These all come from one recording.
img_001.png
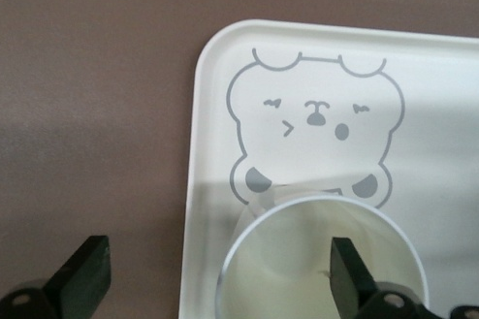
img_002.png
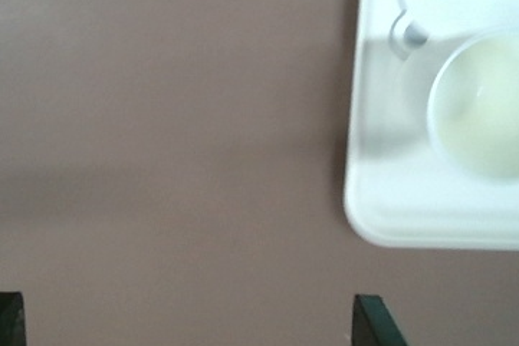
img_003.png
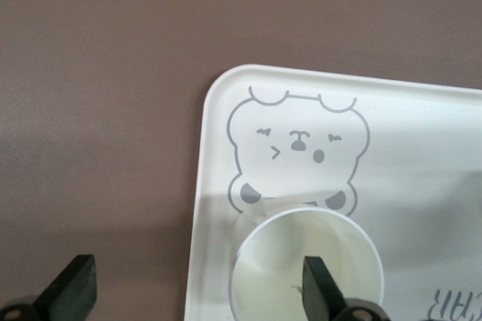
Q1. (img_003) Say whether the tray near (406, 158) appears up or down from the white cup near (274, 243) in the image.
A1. Up

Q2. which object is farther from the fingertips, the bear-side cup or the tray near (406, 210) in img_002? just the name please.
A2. The bear-side cup

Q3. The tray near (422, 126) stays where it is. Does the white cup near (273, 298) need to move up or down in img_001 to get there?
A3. Up

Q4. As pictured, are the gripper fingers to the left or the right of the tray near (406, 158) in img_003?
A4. Left

